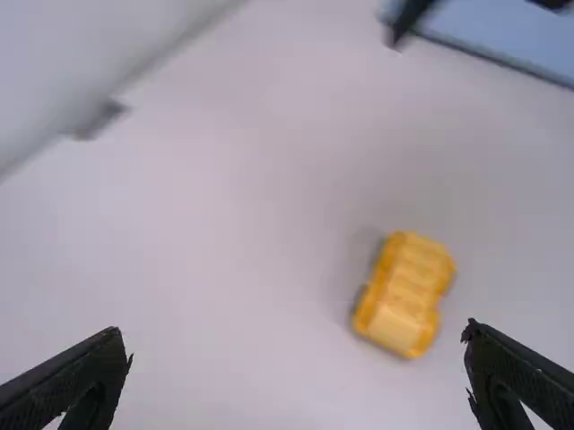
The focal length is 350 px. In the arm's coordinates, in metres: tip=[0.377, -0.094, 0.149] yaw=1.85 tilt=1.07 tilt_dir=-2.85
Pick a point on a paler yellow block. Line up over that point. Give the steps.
Paler yellow block: at (395, 313)
Where the gripper would land: (299, 418)
Gap right in the image ≈ 0.071 m
Gap up in the image ≈ 0.064 m
Image right, in the arm's axes = (cos(yaw), sin(yaw)) = (cos(1.85), sin(1.85)) = (-0.276, 0.961)
Image up, in the arm's axes = (-sin(yaw), cos(yaw)) = (-0.961, -0.276)
Move = gap right × image right + gap up × image up = 0.071 × (-0.276, 0.961) + 0.064 × (-0.961, -0.276) = (-0.081, 0.051) m
Target = tip + move = (0.377, -0.094) + (-0.081, 0.051) = (0.296, -0.043) m
Distance to move = √((-0.081)² + 0.051²) = 0.096 m
Lined up before moving (within 0.02 m)? 0.096 ≥ 0.02, so no
